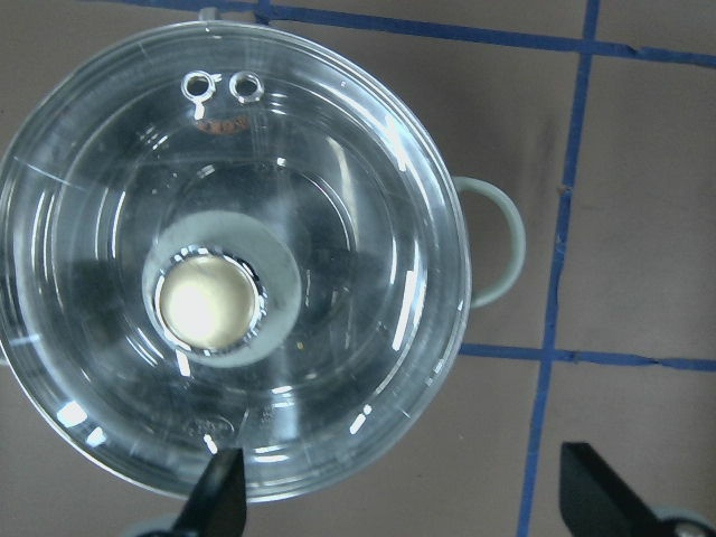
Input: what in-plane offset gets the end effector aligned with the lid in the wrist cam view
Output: 6.3 cm to the left; 5.7 cm up
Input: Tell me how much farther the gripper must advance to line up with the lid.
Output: ~6.1 cm
